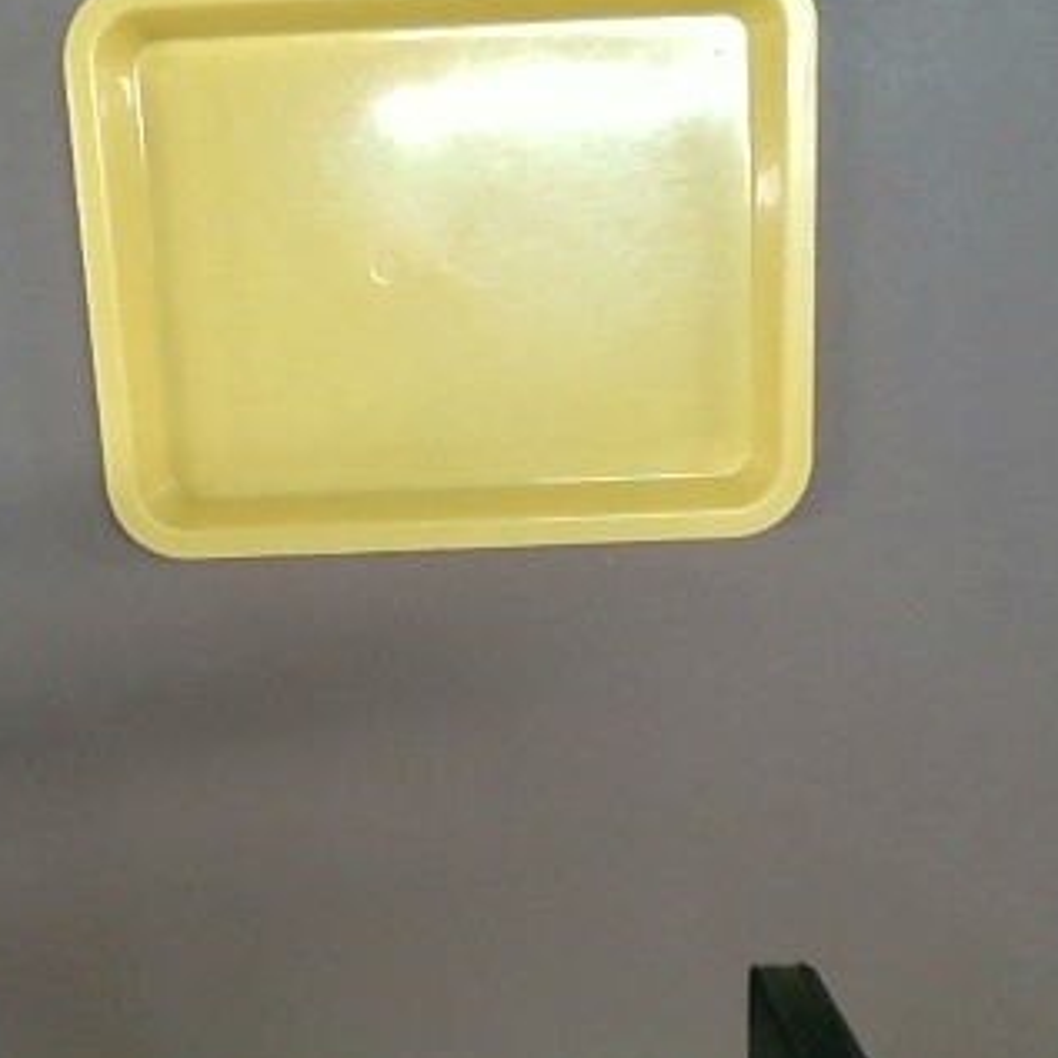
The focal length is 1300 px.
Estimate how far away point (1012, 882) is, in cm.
67.2
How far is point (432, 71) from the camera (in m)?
0.593
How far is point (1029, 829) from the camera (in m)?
0.665
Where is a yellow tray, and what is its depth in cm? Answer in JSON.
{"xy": [452, 231], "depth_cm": 60.9}
